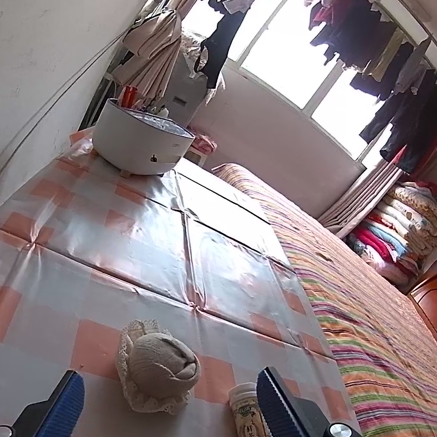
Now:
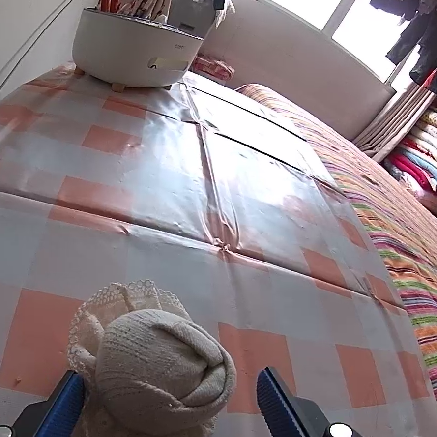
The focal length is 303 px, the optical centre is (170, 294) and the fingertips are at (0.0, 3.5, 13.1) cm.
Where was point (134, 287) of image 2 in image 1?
[147, 323]
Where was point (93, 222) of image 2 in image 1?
[117, 284]
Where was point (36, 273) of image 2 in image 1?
[86, 309]
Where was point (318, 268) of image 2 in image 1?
[260, 326]
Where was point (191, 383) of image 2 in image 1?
[179, 367]
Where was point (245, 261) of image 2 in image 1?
[208, 318]
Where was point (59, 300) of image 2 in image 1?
[102, 327]
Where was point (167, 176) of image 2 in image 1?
[160, 255]
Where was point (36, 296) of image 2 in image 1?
[89, 323]
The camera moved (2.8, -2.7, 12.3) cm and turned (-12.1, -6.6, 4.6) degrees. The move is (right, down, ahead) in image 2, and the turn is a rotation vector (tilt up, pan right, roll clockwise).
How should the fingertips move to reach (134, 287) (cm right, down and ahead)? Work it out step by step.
Match in image 1: (147, 323)
Lens distortion: small
Without the rotation = (147, 323) rotated by (12.1, 6.6, -4.6) degrees = (182, 259)
Shift in x = 182 - 134 = 48 px
Pixels from centre = 182 - 170 = 12 px
Depth = (focal length * move right - pixels from centre * move ahead) / shift = (303 * 2.8 - 12 * 12.3) / 48 = (848.4 - 147.6) / 48 = 700.8 / 48 = 14.6 cm
Right of the camera = (x - centre x) * depth / focal length = (134 - 170) * 14.6 / 303 = -1.7 cm
Down from the camera = (y - centre y) * depth / focal length = (287 - 294) * 14.6 / 303 = -0.3 cm
Offset = (right, down, depth) - fingertips = (-1.7, -0.3, 14.6) - (0.0, 3.5, 13.1) = (-1.7, -3.8, 1.5) cm
Between the fingers? no
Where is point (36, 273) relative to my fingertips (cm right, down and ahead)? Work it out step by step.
Match in image 1: (86, 309)
Lens distortion: too large to triangulate
Depth by eye ~ 15.5 cm
Right of the camera ~ -7.4 cm
Down from the camera ~ -1.2 cm
Offset = (right, down, depth) - fingertips = (-7.4, -1.2, 15.5) - (0.0, 3.5, 13.1) = (-7.4, -4.7, 2.4) cm
Between the fingers? no
